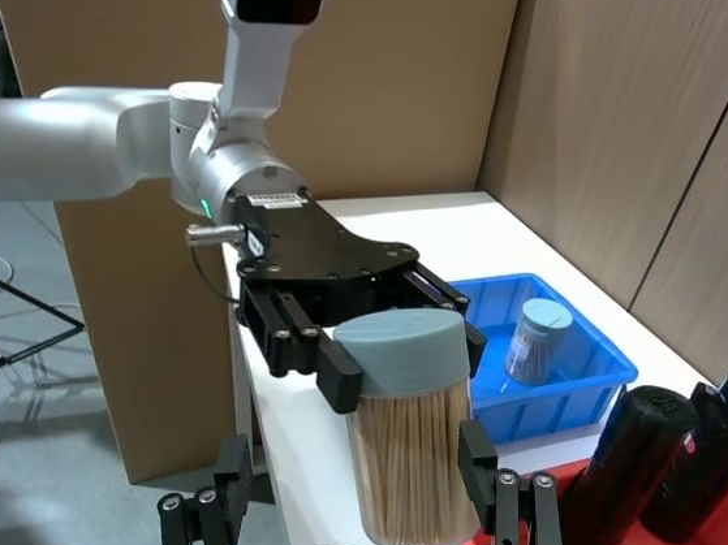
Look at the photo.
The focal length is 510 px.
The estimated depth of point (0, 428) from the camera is 114cm.
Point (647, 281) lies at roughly 65cm from the camera.
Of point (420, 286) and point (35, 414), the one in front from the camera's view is point (420, 286).
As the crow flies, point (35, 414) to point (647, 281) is 130cm.
